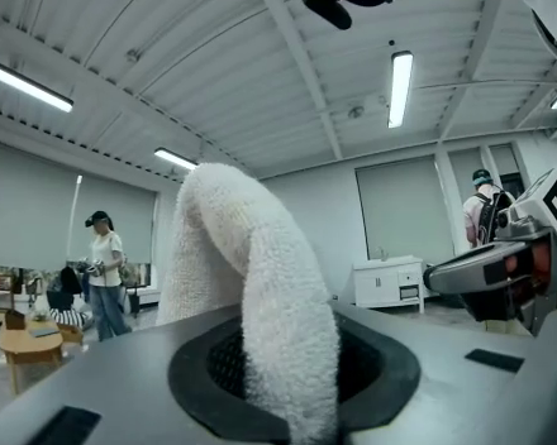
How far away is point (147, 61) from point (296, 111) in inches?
80.27

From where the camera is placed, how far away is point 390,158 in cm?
349.0

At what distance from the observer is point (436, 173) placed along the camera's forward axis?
3.156 metres

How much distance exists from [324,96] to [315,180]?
2.009 m

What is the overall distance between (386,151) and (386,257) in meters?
2.212

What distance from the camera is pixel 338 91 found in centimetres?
213.7

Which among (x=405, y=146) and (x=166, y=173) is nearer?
(x=405, y=146)

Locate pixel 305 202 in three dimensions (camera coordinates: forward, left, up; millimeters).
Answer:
(4117, -595, 428)

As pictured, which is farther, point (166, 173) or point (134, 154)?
point (166, 173)

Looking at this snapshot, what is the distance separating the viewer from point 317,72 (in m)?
1.828

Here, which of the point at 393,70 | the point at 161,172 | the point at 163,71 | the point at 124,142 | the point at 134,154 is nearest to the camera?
the point at 393,70

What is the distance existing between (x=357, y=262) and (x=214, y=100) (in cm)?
371.7

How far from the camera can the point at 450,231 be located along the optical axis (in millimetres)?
3009

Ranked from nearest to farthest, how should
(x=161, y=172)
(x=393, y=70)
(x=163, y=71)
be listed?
(x=393, y=70)
(x=163, y=71)
(x=161, y=172)

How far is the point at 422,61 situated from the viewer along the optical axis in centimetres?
146.3

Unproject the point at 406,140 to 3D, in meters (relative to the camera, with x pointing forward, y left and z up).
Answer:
(3.148, -2.579, 1.615)

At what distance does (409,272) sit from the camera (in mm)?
2625

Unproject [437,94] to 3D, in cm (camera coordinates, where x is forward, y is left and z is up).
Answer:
(194.2, -237.8, 190.0)

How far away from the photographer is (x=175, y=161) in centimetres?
289.7

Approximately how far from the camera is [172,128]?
2.499 m

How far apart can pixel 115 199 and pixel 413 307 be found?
616.2cm

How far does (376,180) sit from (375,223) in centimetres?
91.1

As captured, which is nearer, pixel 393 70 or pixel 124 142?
pixel 393 70
